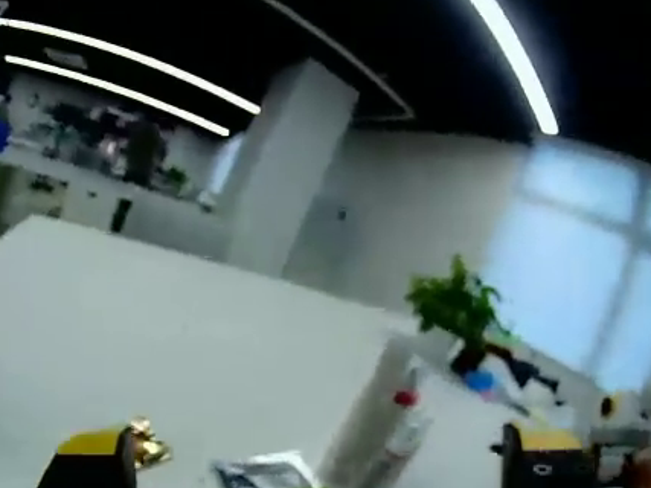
Input: In this photo, does the spray bottle at (400, 443) lie less than 0.2 m from the point the shot was taken from? Yes or no?
Output: no
Input: In this photo, does the white bench at (96, 328) lie less than 0.6 m from the point the shot was taken from? Yes or no?
Output: yes
Input: In this photo, does the surface at (214, 81) lie less than 6.6 m from the point the shot was taken from? Yes or no?
Output: yes
Input: In this photo, does the surface at (493, 363) lie less than 0.4 m from the point the shot was taken from? Yes or no?
Output: no
Input: In this photo, does the tall tube at (369, 404) lie less than 0.19 m from the point the shot was taken from? Yes or no?
Output: no
Input: In this photo, does the surface at (157, 423) lie less than 0.6 m from the point the shot was taken from? Yes or no?
Output: yes
